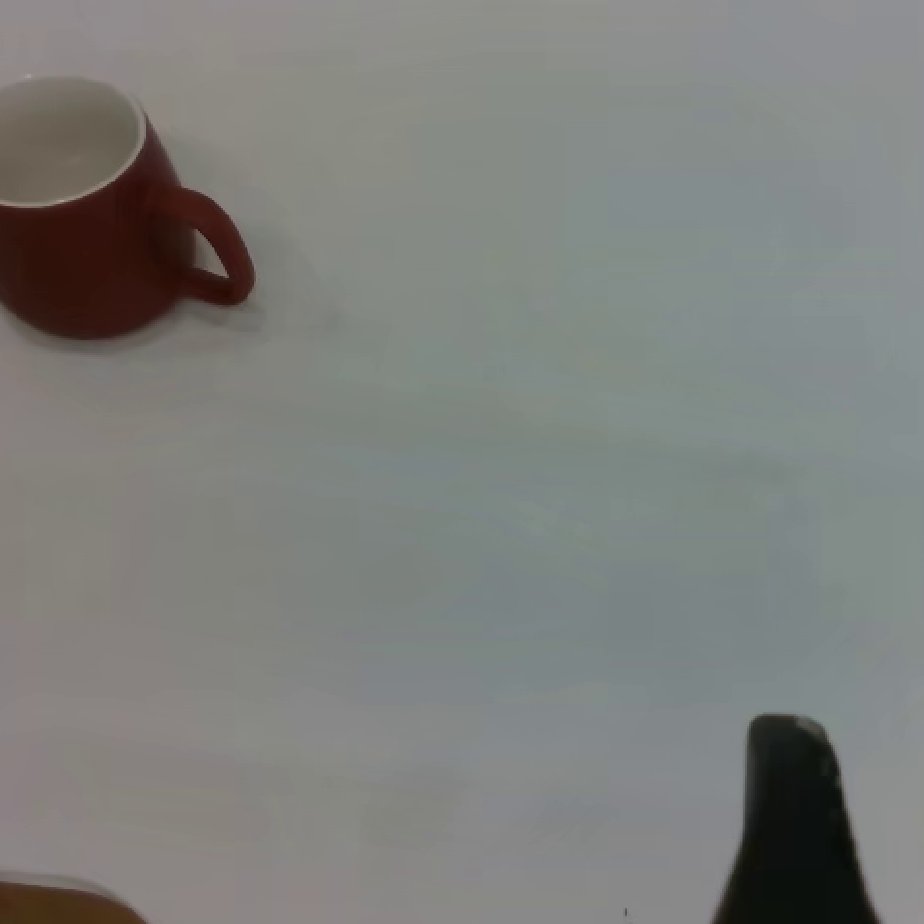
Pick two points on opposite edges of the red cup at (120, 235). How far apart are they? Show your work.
Real span: about 10.7 cm
Edge pixels: (120, 92), (120, 334)
Span in pixels = 334 - 92 = 242 px
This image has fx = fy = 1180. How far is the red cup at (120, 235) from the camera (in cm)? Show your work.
Distance from the camera = focal length * real span / span in pixels = 1180 * 10.7 / 242 = 52.2 cm
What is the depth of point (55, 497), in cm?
51.2
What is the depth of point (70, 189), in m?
0.533
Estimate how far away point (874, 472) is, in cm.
55.1
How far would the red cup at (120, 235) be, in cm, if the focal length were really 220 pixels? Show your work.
Distance from the camera = focal length * real span / span in pixels = 220 * 10.7 / 242 = 9.7 cm
